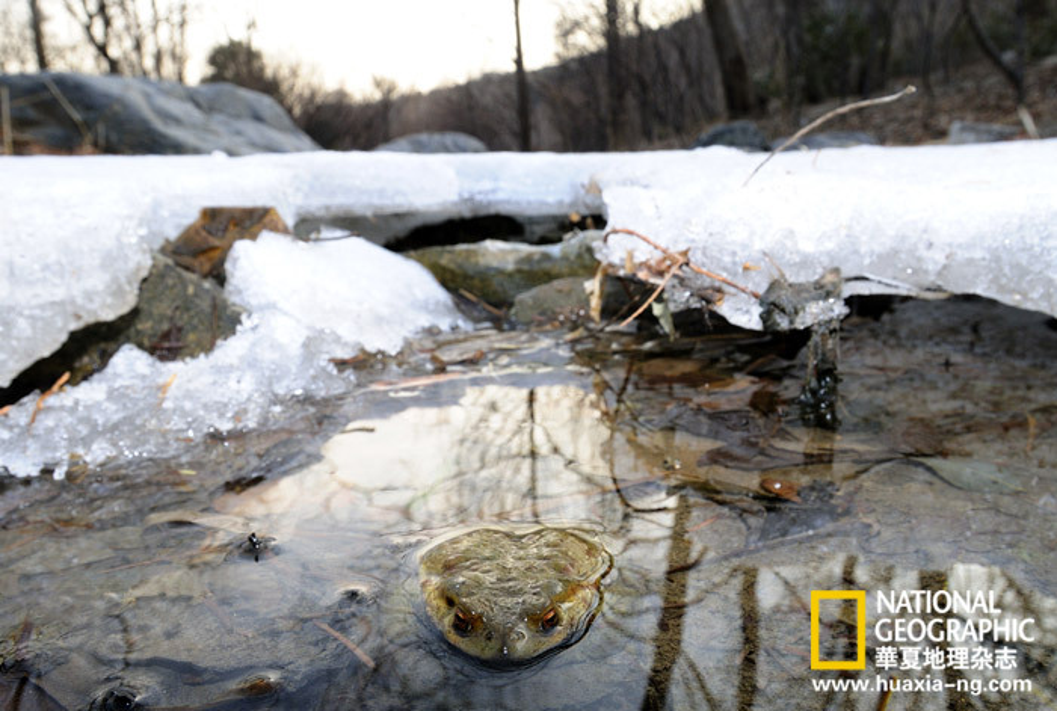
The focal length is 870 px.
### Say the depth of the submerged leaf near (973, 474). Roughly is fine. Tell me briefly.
Roughly 305 mm.

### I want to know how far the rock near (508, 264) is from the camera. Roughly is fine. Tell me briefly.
I'd estimate 567 mm.

